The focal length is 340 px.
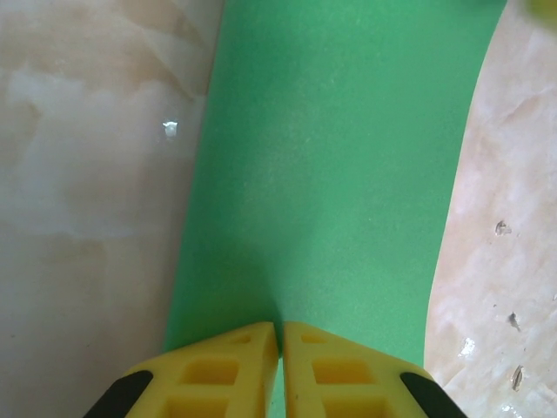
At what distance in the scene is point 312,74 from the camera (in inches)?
3.20

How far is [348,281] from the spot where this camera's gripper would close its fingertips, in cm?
2.7

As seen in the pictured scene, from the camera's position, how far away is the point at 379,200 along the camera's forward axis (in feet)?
0.331

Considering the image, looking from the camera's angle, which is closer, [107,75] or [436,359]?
[107,75]

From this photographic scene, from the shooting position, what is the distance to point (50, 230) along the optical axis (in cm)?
6.3

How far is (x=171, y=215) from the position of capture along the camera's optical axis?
73mm

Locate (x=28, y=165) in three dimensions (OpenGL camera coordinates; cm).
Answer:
(-4.3, 0.8, -5.9)

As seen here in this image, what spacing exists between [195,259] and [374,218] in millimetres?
54

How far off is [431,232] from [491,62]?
5.9 centimetres

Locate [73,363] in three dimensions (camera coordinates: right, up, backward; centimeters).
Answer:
(-4.2, -3.2, -7.1)

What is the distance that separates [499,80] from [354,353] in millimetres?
104

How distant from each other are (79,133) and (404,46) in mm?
83

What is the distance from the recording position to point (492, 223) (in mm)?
132

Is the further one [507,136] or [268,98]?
[507,136]

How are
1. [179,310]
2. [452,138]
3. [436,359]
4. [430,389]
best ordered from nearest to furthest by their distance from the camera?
1. [430,389]
2. [179,310]
3. [452,138]
4. [436,359]

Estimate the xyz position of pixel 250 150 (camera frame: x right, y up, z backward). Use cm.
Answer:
(-0.5, 1.4, -7.8)

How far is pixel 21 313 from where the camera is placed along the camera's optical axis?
0.211 feet

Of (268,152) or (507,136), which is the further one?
(507,136)

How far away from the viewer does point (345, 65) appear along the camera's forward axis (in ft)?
0.279

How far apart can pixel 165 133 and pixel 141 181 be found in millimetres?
11

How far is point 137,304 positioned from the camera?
7.4 cm

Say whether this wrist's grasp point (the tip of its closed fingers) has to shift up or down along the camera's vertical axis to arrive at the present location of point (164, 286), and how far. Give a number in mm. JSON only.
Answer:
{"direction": "up", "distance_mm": 18}

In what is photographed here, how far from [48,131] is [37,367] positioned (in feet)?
0.153

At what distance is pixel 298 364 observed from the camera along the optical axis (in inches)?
2.63

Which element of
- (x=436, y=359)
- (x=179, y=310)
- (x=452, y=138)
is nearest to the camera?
(x=179, y=310)

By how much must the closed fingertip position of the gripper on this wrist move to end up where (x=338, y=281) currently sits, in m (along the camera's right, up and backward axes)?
(0.019, 0.014, -0.007)

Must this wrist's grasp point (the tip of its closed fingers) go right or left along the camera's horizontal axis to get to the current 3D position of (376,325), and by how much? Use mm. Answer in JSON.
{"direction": "right", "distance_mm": 33}
